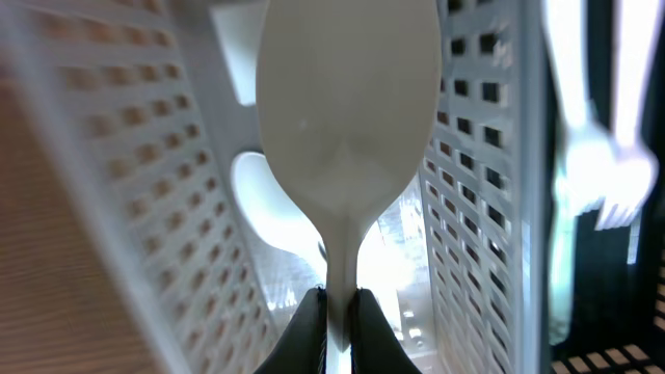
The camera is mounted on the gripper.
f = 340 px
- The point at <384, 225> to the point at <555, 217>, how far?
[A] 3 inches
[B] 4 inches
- B
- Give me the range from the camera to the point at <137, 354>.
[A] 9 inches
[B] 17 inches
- A
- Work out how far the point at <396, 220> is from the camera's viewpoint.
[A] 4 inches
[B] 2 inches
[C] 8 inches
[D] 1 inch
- C
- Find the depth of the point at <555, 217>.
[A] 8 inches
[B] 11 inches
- A
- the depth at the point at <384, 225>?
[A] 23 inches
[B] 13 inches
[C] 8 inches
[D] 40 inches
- C
